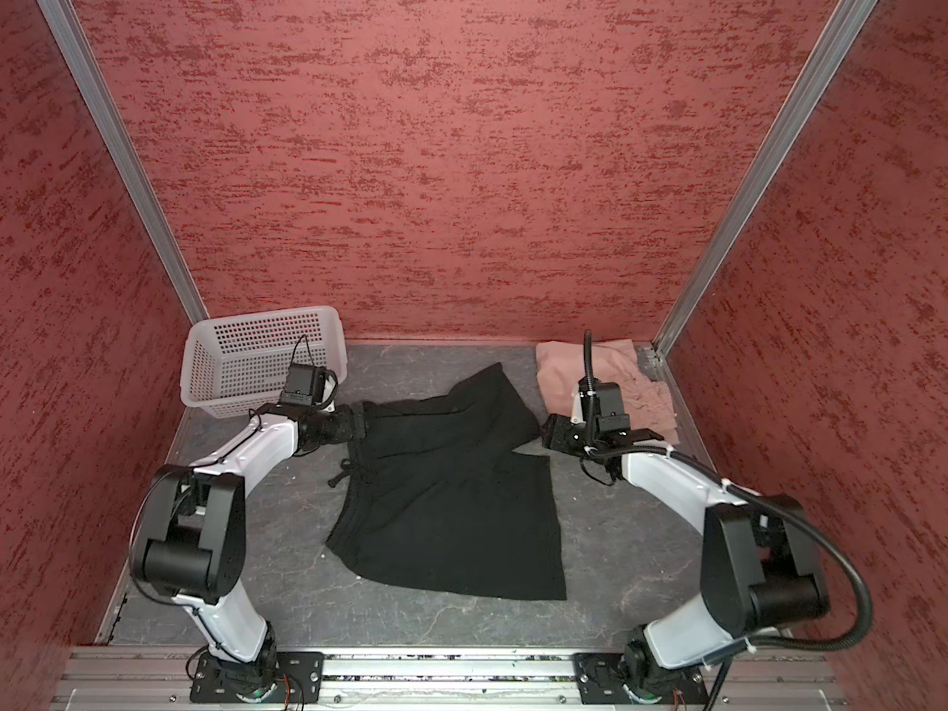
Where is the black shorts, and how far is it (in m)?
(446, 489), 0.945 m
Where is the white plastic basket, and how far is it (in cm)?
(233, 363), 118.4 cm
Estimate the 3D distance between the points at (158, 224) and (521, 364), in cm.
87.8
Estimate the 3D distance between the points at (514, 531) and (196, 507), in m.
0.587
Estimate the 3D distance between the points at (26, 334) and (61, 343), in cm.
6.9
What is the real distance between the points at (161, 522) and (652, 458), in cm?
92.1
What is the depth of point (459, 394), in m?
1.114
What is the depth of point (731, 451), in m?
1.015
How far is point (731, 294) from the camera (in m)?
1.015
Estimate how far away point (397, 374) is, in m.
1.179
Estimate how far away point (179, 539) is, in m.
0.486
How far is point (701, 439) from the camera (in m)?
1.116
